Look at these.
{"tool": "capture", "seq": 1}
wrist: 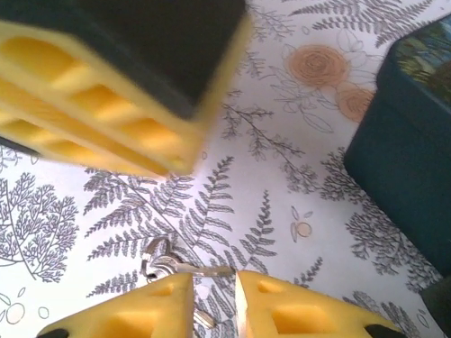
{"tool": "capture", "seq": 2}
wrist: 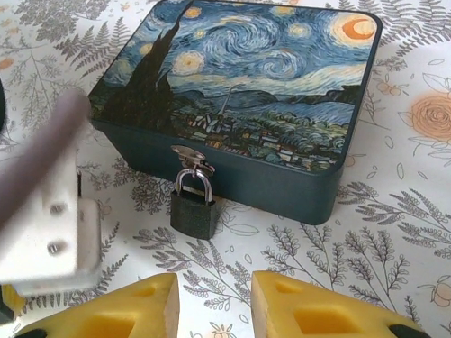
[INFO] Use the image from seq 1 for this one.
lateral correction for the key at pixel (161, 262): left
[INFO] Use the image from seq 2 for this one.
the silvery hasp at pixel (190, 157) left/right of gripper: left
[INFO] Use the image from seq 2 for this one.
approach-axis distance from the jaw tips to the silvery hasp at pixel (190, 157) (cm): 12
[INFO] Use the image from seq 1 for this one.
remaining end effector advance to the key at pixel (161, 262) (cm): 6
